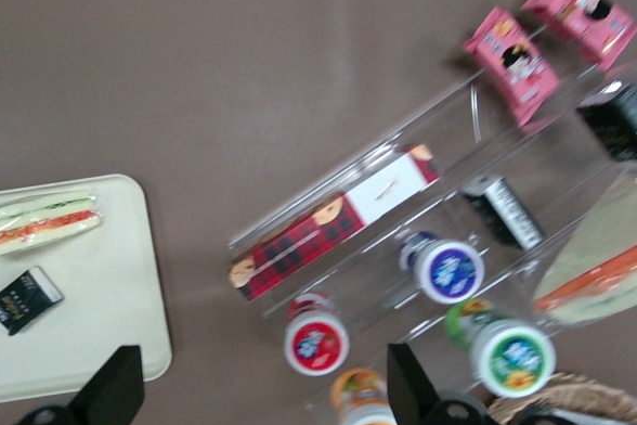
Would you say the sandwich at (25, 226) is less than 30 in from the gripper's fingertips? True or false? True
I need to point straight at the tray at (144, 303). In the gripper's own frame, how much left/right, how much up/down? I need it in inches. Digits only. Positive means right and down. [-7.3, 4.7]
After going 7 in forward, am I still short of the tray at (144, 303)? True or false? True
